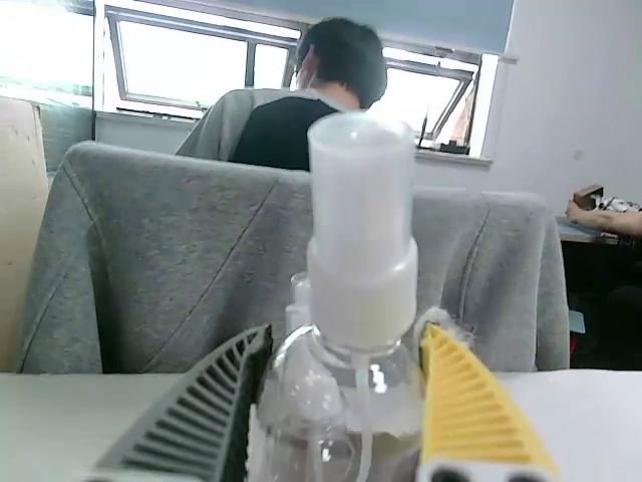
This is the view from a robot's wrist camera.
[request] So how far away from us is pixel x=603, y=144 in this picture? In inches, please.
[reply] approx. 106.5 inches
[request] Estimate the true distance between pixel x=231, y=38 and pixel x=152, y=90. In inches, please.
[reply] approx. 20.7 inches
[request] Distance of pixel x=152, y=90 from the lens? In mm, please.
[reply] approx. 2548 millimeters
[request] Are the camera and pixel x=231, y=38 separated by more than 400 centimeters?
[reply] no
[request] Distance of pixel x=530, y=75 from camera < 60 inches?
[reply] no
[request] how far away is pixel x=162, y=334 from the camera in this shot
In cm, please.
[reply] approx. 43.8 centimeters
